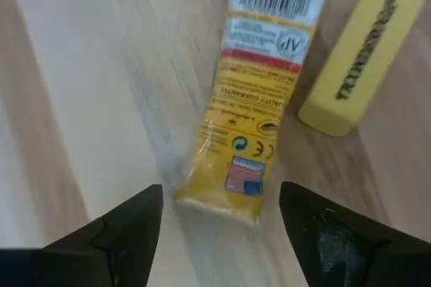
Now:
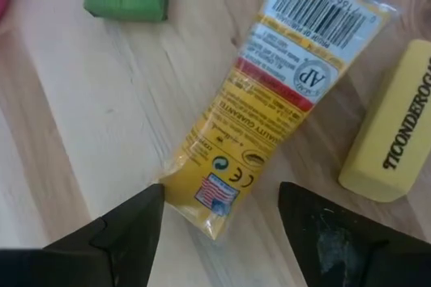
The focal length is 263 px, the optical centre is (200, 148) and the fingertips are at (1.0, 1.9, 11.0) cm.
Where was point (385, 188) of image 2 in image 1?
[337, 121]
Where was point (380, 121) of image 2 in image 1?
[336, 58]
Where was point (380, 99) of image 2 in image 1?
[337, 39]
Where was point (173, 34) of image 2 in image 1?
out of view
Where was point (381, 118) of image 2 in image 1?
[338, 55]
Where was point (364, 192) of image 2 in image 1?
[319, 127]
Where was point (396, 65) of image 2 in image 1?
[353, 7]
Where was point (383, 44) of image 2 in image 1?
out of view
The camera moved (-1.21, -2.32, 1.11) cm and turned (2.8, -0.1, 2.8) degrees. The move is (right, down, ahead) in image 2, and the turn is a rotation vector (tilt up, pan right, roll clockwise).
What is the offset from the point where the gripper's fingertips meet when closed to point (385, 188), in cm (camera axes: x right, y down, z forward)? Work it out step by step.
Same point in image 1: (337, 121)
Lens distortion: small
Corrected for the turn = (337, 121) rotated by (-2.8, 0.1, -2.8) degrees = (336, 127)
Disparity in y = 127 - 188 = -61 px
Pixels from centre = 127 - 148 = -21 px
Depth = (focal length × move down - pixels from centre × move ahead) / disparity = (263 × (-2.32) - (-21) × 1.11) / (-61) = (-610.16 - (-23.31)) / (-61) = -586.85 / (-61) = 9.6 cm
Right of the camera = (x - centre x) × depth / focal length = (385 - 200) × 9.6 / 263 = 6.8 cm
Down from the camera = (y - centre y) × depth / focal length = (188 - 148) × 9.6 / 263 = 1.5 cm
From the fingertips = (right, down, depth) - fingertips = (6.8, 1.5, 9.6) - (1.0, 1.9, 11.0) = (5.8, -0.4, -1.4) cm
Would the fingertips close on that exact spot? no
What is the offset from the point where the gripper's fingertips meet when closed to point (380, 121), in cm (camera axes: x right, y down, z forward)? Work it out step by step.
Same point in image 1: (336, 58)
Lens distortion: small
Corrected for the turn = (336, 58) rotated by (-2.8, 0.1, -2.8) degrees = (330, 66)
Disparity in y = 66 - 121 = -55 px
Pixels from centre = 66 - 148 = -82 px
Depth = (focal length × move down - pixels from centre × move ahead) / disparity = (263 × (-2.32) - (-82) × 1.11) / (-55) = (-610.16 - (-91.02)) / (-55) = -519.14 / (-55) = 9.4 cm
Right of the camera = (x - centre x) × depth / focal length = (380 - 200) × 9.4 / 263 = 6.4 cm
Down from the camera = (y - centre y) × depth / focal length = (121 - 148) × 9.4 / 263 = -1.0 cm
From the fingertips = (right, down, depth) - fingertips = (6.4, -1.0, 9.4) - (1.0, 1.9, 11.0) = (5.4, -2.9, -1.6) cm
Would the fingertips close on that exact spot? no
